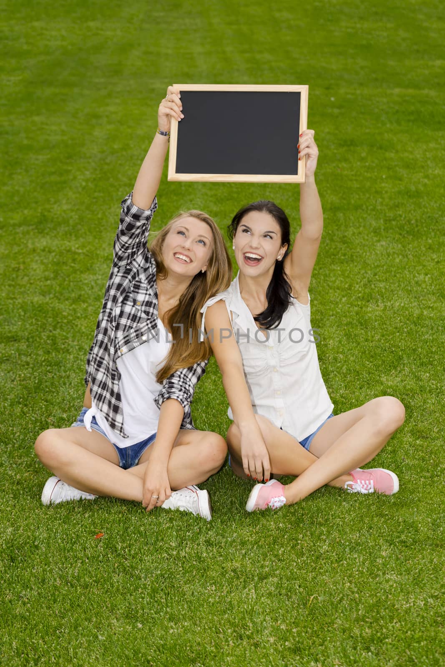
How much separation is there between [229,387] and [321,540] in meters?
0.73

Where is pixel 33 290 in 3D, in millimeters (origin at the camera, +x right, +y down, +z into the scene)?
(-1593, -365, 5359)

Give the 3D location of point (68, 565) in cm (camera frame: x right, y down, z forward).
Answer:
(-60, 91, 249)

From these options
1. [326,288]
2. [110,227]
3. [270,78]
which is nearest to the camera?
[326,288]

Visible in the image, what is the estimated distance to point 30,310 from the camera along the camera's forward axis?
503 centimetres

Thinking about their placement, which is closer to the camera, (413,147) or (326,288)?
(326,288)

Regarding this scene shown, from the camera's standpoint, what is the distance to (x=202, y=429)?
365 centimetres

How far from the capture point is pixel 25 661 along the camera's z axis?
82.3 inches

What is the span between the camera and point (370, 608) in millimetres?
2234

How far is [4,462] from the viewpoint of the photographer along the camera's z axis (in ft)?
10.8

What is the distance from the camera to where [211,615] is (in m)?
2.22

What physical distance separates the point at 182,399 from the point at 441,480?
1.34 metres

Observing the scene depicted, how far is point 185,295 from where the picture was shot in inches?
119

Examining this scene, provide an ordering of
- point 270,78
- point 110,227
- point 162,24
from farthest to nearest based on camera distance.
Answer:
point 162,24, point 270,78, point 110,227

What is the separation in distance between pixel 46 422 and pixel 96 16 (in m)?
18.3

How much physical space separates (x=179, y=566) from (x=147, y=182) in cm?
160

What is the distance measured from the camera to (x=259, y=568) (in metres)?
2.43

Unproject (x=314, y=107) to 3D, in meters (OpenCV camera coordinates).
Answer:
(1.52, -3.75, 10.52)

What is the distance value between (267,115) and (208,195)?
4.75 metres

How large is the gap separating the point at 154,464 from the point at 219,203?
15.9 ft

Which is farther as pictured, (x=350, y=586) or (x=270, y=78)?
(x=270, y=78)

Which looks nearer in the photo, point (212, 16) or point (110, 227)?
point (110, 227)

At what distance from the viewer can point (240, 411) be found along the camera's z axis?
2.71 metres
